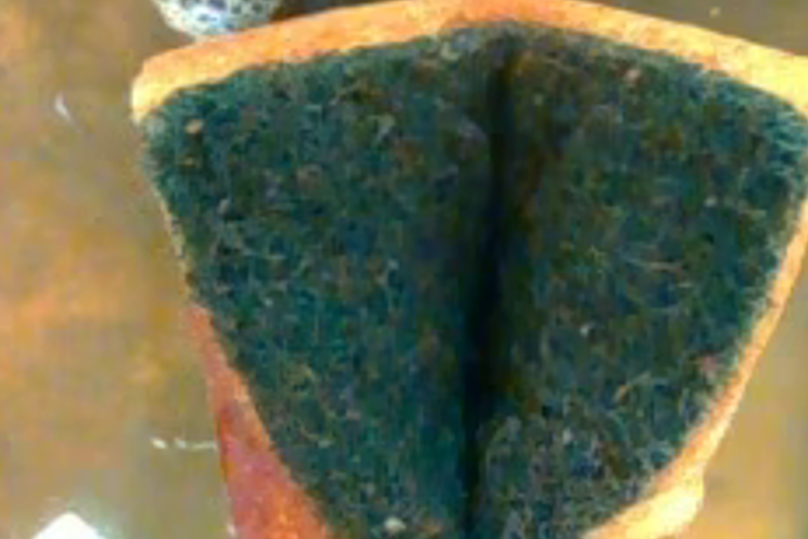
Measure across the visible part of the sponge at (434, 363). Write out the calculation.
True size ~ 4.1 cm
Edge pixels: (187, 276), (705, 458)
Size in the image = sqrt((705 - 187)**2 + (458 - 276)**2) = 549 px
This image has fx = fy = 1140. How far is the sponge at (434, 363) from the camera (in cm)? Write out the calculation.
Distance = focal length * true size / size in the image = 1140 * 4.1 / 549 = 8.5 cm
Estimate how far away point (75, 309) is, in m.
0.181
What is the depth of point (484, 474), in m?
0.083
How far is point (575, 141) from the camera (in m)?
0.085
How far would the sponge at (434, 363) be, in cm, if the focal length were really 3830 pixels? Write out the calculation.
Distance = focal length * true size / size in the image = 3830 * 4.1 / 549 = 28.6 cm
